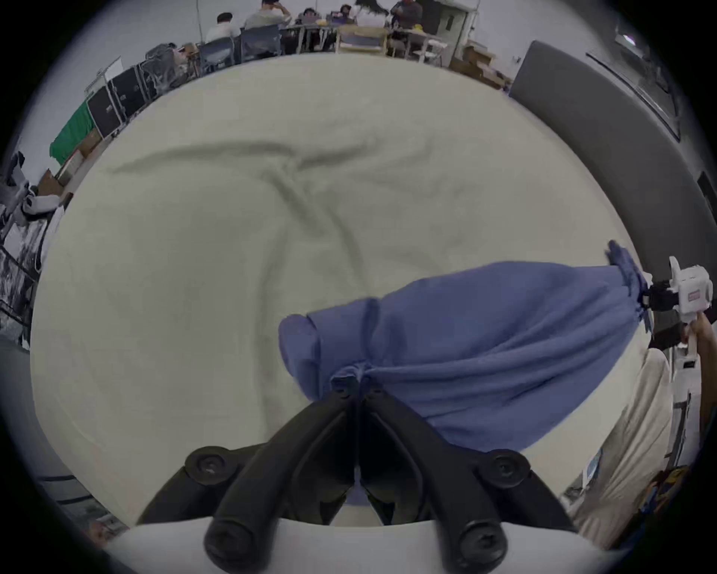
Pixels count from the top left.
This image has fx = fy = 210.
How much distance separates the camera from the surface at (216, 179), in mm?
180 mm or so.
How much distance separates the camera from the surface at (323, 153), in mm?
201 mm or so.
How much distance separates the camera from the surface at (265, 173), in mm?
186 mm or so.
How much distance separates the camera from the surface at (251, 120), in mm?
230 mm or so.
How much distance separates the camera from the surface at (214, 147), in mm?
200 mm or so.
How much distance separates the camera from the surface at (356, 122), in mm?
237 mm or so.
